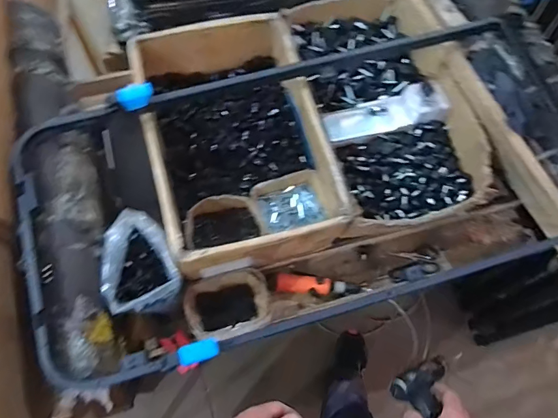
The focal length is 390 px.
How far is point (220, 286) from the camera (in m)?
0.782
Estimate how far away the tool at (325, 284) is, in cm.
87.5
